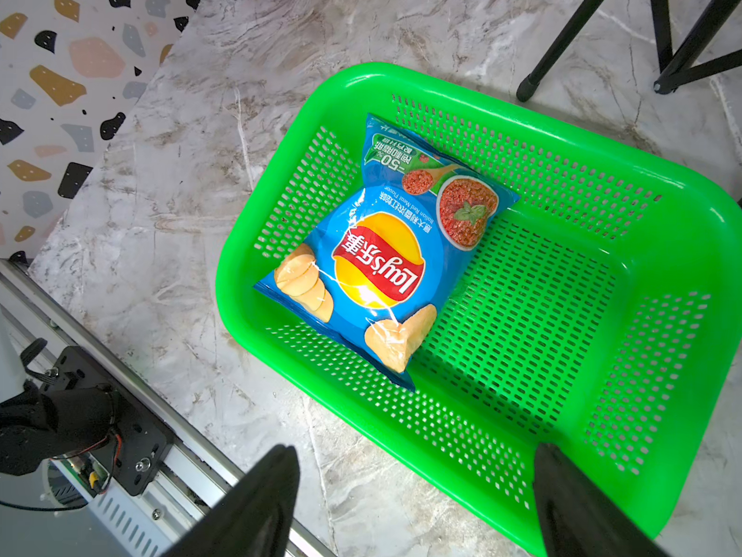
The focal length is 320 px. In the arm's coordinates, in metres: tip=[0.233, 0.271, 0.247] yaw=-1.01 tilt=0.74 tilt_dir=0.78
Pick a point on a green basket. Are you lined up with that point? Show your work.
Green basket: pixel (577, 350)
Going straight down, the gripper lands at: (461, 397)
Gap right in the picture ~ 0.110 m
Gap up in the picture ~ 0.042 m
Picture right, in the arm's axes = (cos(yaw), sin(yaw)) = (cos(-1.01), sin(-1.01)) = (0.532, -0.847)
Picture up, in the arm's axes = (-sin(yaw), cos(yaw)) = (0.847, 0.532)
Move = gap right * picture right + gap up * picture up = 0.110 * (0.532, -0.847) + 0.042 * (0.847, 0.532) = (0.094, -0.071) m
Target = tip + move = (0.233, 0.271) + (0.094, -0.071) = (0.327, 0.200) m
Length of the move = sqrt(0.094**2 + (-0.071)**2) = 0.118 m
Lined up (within 0.02 m)? 0.118 >= 0.02, so no
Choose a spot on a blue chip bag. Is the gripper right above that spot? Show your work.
Blue chip bag: pixel (367, 280)
Going straight down, the gripper lands at: (461, 397)
Gap right in the picture ~ -0.071 m
Gap up in the picture ~ 0.092 m
Picture right, in the arm's axes = (cos(yaw), sin(yaw)) = (cos(-1.01), sin(-1.01)) = (0.532, -0.847)
Picture up, in the arm's axes = (-sin(yaw), cos(yaw)) = (0.847, 0.532)
Move = gap right * picture right + gap up * picture up = -0.071 * (0.532, -0.847) + 0.092 * (0.847, 0.532) = (0.040, 0.109) m
Target = tip + move = (0.233, 0.271) + (0.040, 0.109) = (0.273, 0.380) m
Length of the move = sqrt(0.040**2 + 0.109**2) = 0.116 m
Lined up (within 0.02 m)? 0.116 >= 0.02, so no
